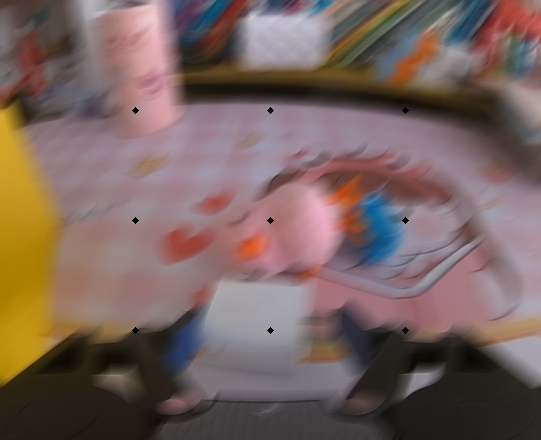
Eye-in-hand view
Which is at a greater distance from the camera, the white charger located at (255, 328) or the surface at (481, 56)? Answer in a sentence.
Ranking the white charger located at (255, 328) and the surface at (481, 56) by depth, the farther comes out as the surface at (481, 56).
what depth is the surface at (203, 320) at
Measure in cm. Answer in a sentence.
Seen from the camera, the surface at (203, 320) lies at a depth of 13.1 centimetres.
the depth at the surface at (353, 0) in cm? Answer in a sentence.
The distance between the lens and the surface at (353, 0) is 38.6 centimetres.
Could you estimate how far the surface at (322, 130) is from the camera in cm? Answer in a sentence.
The z-distance from the camera to the surface at (322, 130) is 35.2 centimetres.
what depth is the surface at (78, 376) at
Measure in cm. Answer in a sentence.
In camera coordinates, the surface at (78, 376) has a depth of 6.0 centimetres.
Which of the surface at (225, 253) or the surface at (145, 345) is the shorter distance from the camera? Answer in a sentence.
Looking at the surface at (225, 253) and the surface at (145, 345), the camera sits closer to the surface at (145, 345).
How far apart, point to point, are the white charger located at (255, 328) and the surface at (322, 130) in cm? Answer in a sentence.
The distance of the white charger located at (255, 328) from the surface at (322, 130) is about 27.9 centimetres.
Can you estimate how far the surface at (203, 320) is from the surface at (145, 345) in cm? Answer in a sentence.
A string stretched from the surface at (145, 345) to the surface at (203, 320) would measure 5.0 centimetres.
